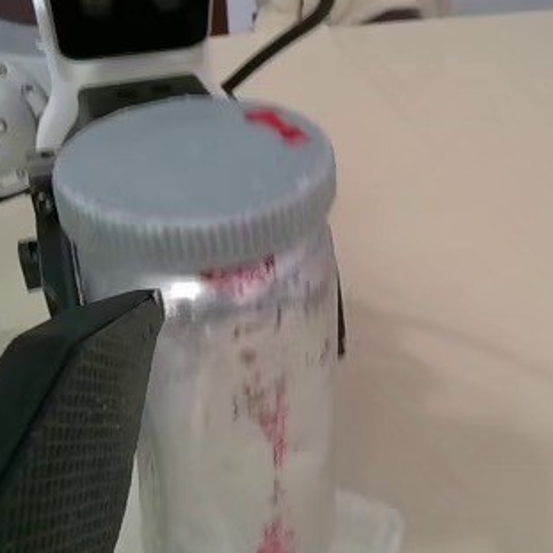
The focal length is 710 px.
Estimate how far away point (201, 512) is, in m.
0.143
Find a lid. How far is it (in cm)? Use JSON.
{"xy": [184, 182], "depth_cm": 12.4}
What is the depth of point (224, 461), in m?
0.136
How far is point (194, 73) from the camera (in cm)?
20.3
